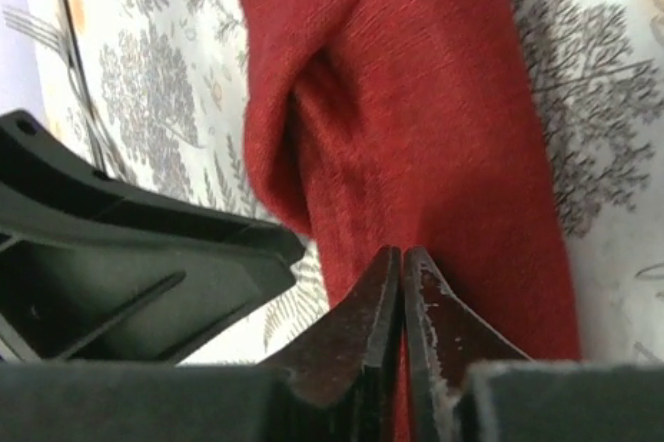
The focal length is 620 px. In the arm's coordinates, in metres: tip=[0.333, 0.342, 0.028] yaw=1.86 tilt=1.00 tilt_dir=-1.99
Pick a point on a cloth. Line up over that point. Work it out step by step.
Cloth: pixel (422, 176)
Spot straight below the gripper: (469, 235)
Gap right in the picture: about 0.003 m
Gap up in the picture: about 0.021 m
Picture right, in the arm's axes = (cos(yaw), sin(yaw)) = (cos(1.86), sin(1.86)) = (-0.285, 0.958)
Picture up, in the arm's axes = (-sin(yaw), cos(yaw)) = (-0.958, -0.285)
Move = gap right * picture right + gap up * picture up = 0.003 * (-0.285, 0.958) + 0.021 * (-0.958, -0.285) = (-0.021, -0.003) m
Goal = tip + move = (0.333, 0.342) + (-0.021, -0.003) = (0.312, 0.339) m
Length of the move = sqrt((-0.021)^2 + (-0.003)^2) = 0.021 m
Lined up already (within 0.02 m)? 0.021 >= 0.02, so no
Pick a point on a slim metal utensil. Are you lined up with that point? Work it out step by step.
Slim metal utensil: pixel (67, 23)
Spot straight below the gripper: (469, 235)
Gap right in the picture: about -0.380 m
Gap up in the picture: about 0.045 m
Picture right, in the arm's axes = (cos(yaw), sin(yaw)) = (cos(1.86), sin(1.86)) = (-0.285, 0.958)
Picture up, in the arm's axes = (-sin(yaw), cos(yaw)) = (-0.958, -0.285)
Move = gap right * picture right + gap up * picture up = -0.380 * (-0.285, 0.958) + 0.045 * (-0.958, -0.285) = (0.065, -0.377) m
Goal = tip + move = (0.333, 0.342) + (0.065, -0.377) = (0.398, -0.035) m
Length of the move = sqrt(0.065^2 + (-0.377)^2) = 0.383 m
Lined up (within 0.02 m)? 0.383 >= 0.02, so no
